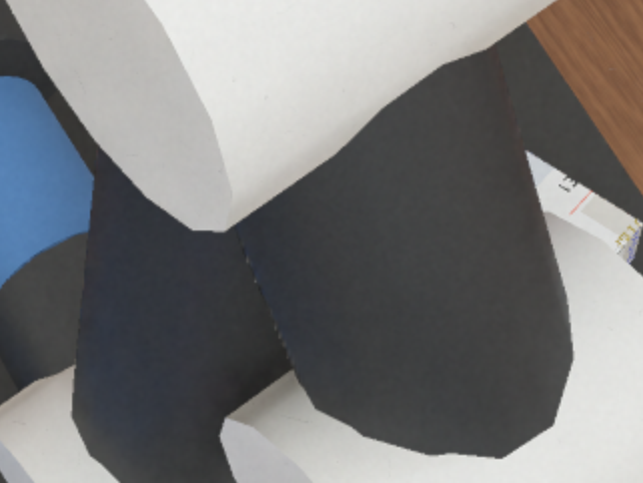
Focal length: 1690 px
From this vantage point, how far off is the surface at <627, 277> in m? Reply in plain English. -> Around 0.407 meters.
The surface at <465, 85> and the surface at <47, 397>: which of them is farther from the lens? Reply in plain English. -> Looks like the surface at <47, 397>.
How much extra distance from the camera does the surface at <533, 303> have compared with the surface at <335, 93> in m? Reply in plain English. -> By about 0.067 meters.
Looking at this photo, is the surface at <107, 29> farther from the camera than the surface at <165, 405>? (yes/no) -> no
